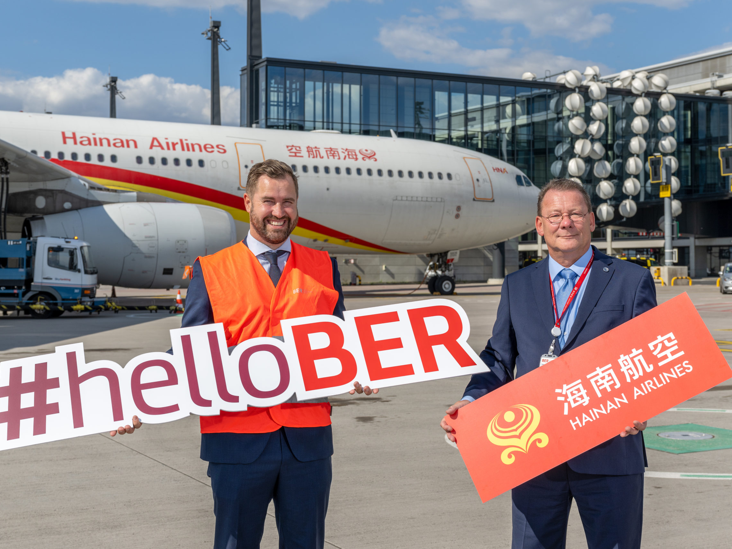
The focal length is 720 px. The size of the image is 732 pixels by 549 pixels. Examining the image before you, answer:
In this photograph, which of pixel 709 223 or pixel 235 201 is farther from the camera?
pixel 709 223

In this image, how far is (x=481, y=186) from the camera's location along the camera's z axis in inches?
992

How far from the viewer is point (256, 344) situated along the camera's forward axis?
278cm

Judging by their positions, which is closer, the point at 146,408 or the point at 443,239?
the point at 146,408

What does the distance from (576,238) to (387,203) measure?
20.7 m

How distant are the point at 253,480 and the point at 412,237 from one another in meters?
22.4

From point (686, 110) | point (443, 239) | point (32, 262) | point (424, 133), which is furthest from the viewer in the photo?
point (686, 110)

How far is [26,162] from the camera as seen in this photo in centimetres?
1780

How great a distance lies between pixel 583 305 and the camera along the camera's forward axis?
111 inches

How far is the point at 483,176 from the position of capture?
25.4 meters

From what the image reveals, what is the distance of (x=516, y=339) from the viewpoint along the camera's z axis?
2.96m

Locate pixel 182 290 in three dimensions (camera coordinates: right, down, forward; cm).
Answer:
(-705, 60, 2773)

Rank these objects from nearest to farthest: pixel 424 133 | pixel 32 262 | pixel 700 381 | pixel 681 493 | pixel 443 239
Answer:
pixel 700 381, pixel 681 493, pixel 32 262, pixel 443 239, pixel 424 133

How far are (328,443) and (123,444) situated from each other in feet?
13.8

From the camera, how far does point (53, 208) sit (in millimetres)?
19086

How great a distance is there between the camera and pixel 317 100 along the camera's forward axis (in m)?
40.8

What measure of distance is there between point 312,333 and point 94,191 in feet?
58.6

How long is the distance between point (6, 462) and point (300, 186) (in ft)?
52.3

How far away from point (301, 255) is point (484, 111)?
44.9 m

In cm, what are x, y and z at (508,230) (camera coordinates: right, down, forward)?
(528, -163, 2674)

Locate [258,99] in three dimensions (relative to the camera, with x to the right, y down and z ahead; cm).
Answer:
(-601, -978, 4041)

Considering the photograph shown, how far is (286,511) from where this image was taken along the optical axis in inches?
106

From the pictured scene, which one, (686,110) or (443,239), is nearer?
(443,239)
